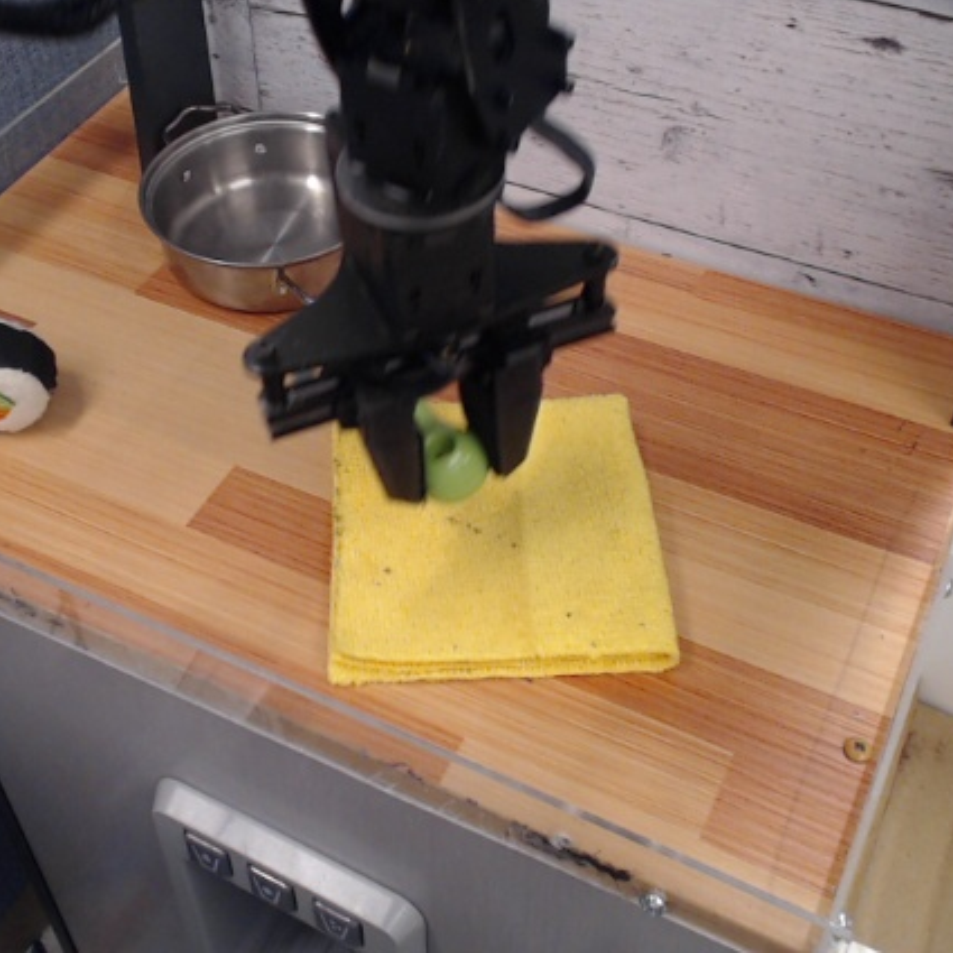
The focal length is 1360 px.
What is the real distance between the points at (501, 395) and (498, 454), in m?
0.03
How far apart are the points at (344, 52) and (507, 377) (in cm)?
10.6
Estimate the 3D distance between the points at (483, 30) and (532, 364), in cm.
11.1
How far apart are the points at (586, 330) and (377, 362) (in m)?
0.06
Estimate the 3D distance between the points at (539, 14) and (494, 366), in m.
0.10
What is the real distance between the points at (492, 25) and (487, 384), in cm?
12.5
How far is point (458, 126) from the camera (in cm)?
29.9
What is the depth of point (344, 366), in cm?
35.8
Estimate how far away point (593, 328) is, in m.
0.38
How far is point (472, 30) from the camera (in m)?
0.27
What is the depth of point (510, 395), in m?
0.37
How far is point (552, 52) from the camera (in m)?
0.31
